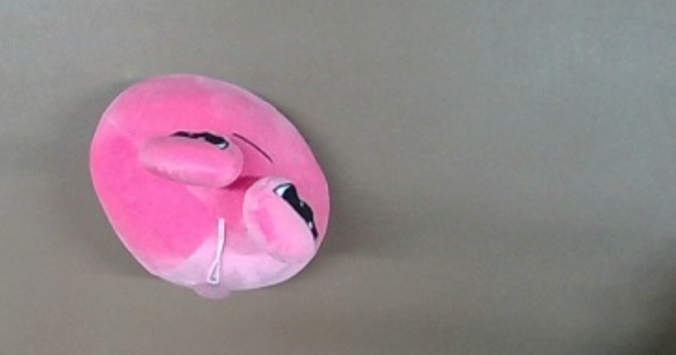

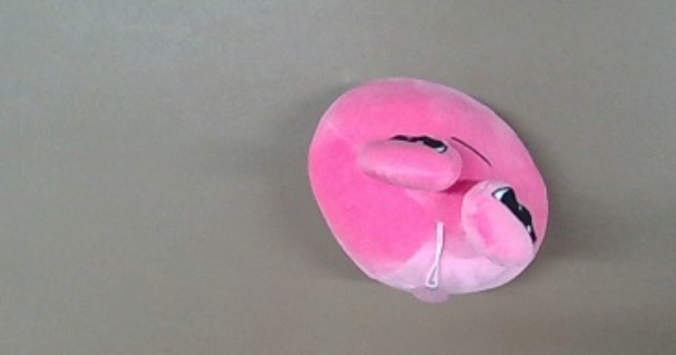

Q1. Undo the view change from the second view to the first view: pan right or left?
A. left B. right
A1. A

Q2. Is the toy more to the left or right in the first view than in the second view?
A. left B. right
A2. A

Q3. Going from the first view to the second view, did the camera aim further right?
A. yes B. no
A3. B

